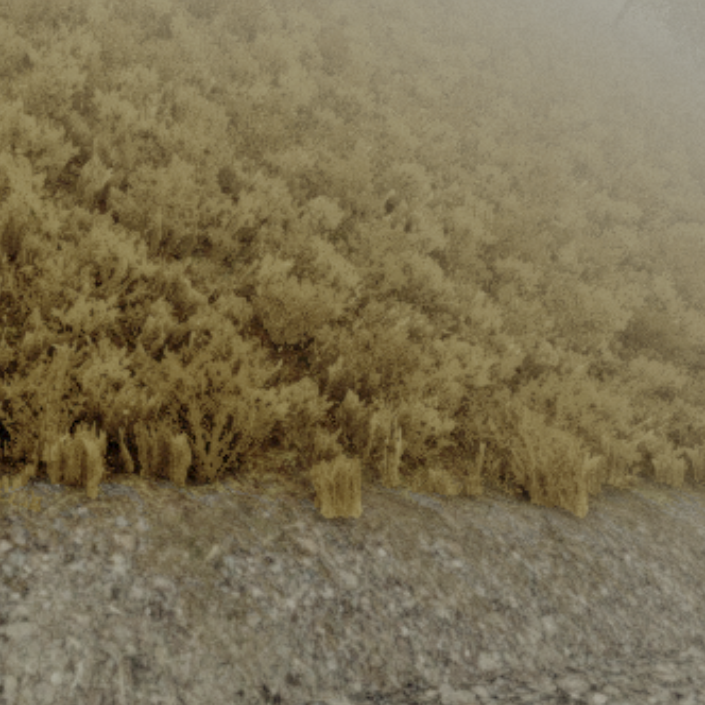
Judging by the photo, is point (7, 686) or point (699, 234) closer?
point (7, 686)

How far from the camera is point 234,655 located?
3.01 meters

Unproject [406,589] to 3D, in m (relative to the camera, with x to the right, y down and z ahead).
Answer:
(0.24, 1.23, 3.81)

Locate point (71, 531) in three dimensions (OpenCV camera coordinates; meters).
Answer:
(-1.31, 0.83, 3.02)

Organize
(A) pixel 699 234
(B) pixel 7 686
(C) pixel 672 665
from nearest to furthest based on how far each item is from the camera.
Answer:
(B) pixel 7 686
(C) pixel 672 665
(A) pixel 699 234

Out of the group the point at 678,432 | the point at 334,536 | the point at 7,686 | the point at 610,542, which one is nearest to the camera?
the point at 7,686

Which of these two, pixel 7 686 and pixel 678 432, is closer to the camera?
pixel 7 686

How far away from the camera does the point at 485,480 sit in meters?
5.43

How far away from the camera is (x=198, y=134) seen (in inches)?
244

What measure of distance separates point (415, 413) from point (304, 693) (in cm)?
237

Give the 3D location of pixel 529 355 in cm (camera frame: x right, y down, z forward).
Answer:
(167, 0, 722)

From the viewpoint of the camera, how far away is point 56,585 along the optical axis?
277 cm

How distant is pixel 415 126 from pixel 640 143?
939cm

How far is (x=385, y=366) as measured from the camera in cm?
545

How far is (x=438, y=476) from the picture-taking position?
4854 mm

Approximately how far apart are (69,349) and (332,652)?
228 centimetres

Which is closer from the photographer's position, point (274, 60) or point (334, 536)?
point (334, 536)

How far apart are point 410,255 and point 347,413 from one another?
273 cm

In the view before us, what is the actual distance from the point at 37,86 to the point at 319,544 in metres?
4.53

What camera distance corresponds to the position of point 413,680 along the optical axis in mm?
3442

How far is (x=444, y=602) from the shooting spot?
12.8ft

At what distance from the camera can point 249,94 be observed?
7.86 m

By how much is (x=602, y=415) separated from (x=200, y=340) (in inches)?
147
